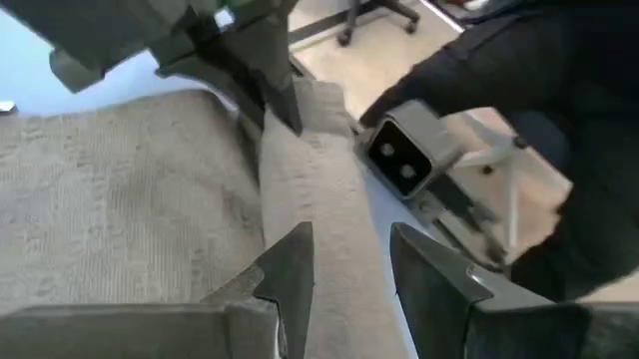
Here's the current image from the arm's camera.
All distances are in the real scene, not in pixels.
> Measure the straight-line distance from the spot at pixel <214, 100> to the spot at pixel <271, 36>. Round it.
Roughly 0.08 metres.
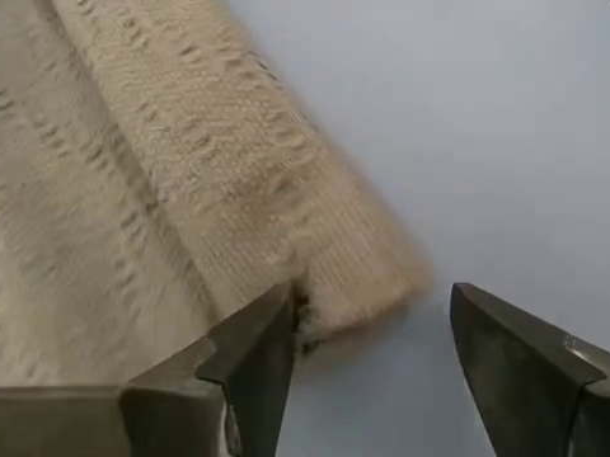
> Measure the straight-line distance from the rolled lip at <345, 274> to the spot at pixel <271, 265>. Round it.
Roughly 0.02 metres.
